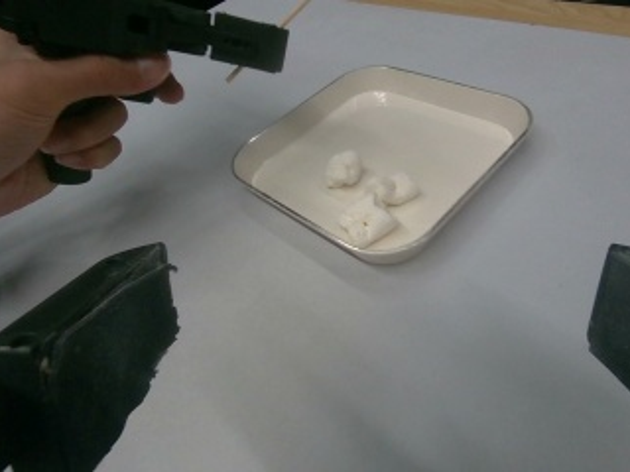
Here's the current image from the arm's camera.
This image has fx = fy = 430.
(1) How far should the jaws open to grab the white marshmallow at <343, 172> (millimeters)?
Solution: About 23 millimetres, judging by the image.
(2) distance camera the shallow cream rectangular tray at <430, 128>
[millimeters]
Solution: Its depth is about 291 millimetres.
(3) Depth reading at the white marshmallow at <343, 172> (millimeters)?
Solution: Somewhere near 261 millimetres.
